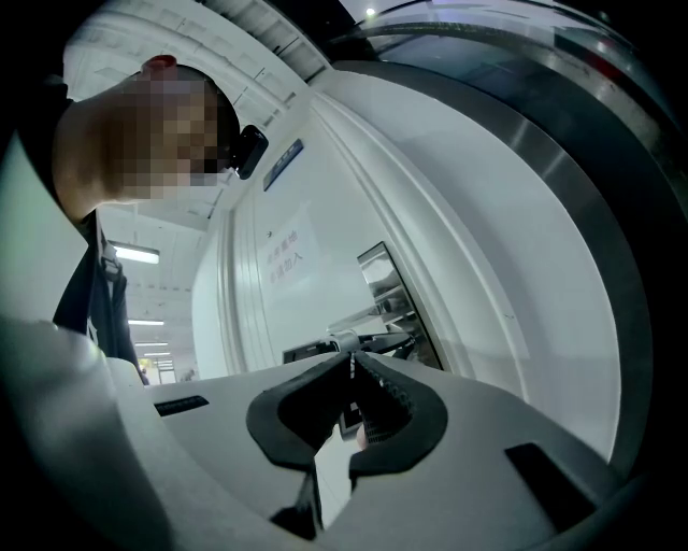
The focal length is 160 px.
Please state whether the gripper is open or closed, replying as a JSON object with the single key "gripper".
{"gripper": "closed"}
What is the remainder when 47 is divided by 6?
The remainder is 5.
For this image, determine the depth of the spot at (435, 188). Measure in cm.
22.5 cm.
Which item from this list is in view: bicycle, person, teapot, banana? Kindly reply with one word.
Person
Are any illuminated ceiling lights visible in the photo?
Yes, several are lit.
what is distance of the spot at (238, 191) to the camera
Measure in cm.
88.3 cm.
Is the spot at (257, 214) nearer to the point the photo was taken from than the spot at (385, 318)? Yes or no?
No.
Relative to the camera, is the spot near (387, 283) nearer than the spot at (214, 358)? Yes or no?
Yes.
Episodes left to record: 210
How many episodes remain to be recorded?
210 episodes
